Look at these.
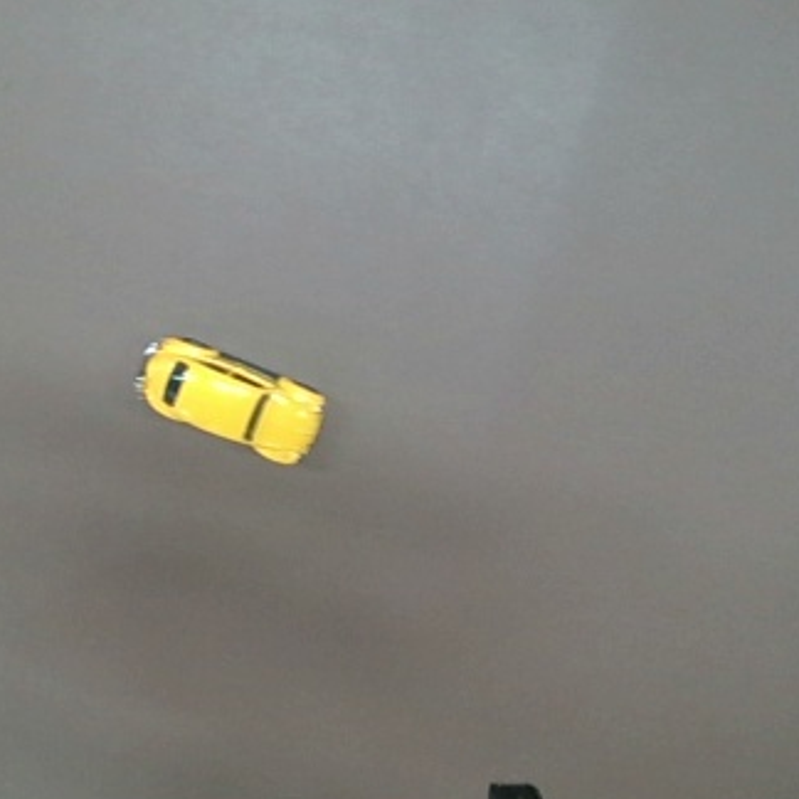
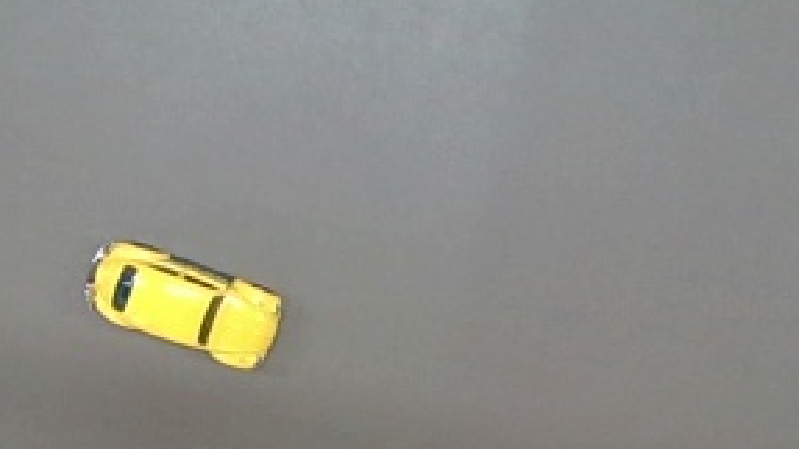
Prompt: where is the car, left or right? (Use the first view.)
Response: left

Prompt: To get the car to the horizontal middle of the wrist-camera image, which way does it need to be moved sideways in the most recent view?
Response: right

